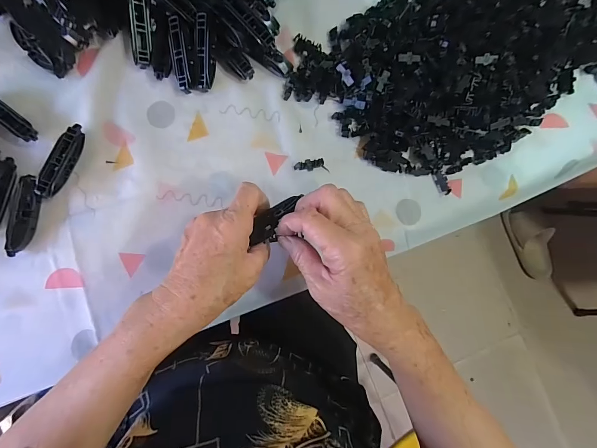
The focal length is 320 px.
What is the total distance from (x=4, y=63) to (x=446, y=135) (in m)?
0.510

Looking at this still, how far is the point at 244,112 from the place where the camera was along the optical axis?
36.4 cm

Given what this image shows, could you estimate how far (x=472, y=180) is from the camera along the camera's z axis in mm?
403

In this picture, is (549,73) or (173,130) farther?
(549,73)

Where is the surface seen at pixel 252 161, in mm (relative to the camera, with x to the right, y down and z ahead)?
(-55, -73, 361)

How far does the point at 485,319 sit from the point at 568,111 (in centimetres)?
79.9

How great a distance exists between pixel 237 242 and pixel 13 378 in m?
0.274

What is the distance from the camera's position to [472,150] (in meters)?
0.399

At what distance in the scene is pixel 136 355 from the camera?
222 millimetres

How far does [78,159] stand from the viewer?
1.070ft

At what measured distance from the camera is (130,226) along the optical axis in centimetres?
33.0

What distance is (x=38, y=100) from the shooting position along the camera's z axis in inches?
12.80

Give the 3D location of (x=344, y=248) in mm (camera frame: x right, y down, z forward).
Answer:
(33, 17, 236)

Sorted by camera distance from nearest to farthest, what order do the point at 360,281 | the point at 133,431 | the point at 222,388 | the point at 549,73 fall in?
the point at 360,281, the point at 133,431, the point at 222,388, the point at 549,73

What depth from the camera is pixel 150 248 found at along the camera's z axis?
33.2 cm

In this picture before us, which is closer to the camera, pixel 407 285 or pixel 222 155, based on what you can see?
pixel 222 155

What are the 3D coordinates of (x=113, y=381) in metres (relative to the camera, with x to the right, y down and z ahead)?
(-0.131, 0.111, 0.219)

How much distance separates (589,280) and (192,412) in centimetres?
118.4

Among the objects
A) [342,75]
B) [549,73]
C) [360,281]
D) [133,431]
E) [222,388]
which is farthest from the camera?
[549,73]

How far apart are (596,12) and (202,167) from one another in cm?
50.8

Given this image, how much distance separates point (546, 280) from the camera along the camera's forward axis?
104.9 cm

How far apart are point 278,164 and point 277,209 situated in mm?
87

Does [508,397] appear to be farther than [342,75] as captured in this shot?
Yes
